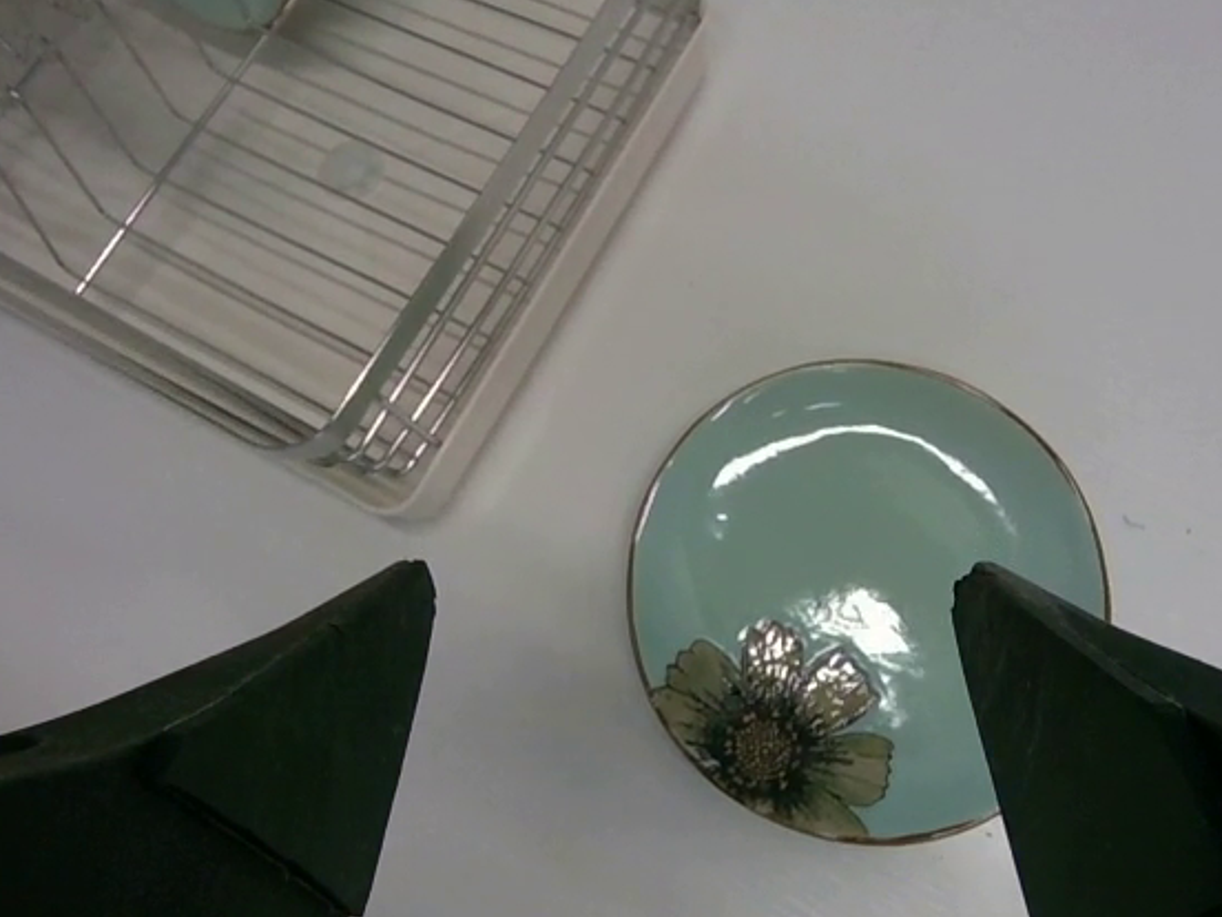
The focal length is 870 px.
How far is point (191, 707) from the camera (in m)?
0.084
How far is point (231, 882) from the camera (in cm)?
8.5
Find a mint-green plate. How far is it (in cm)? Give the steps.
Location: (813, 521)
Edges: (740, 800), (968, 389)
Size in the image = sqrt((968 - 740)^2 + (800 - 389)^2) = 470 px
Physical size: about 19.7 cm
Depth = focal length * physical size / size in the image = 870 * 19.7 / 470 = 36.5 cm
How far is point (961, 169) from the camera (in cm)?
42.3
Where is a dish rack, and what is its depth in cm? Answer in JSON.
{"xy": [326, 227], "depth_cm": 43.8}
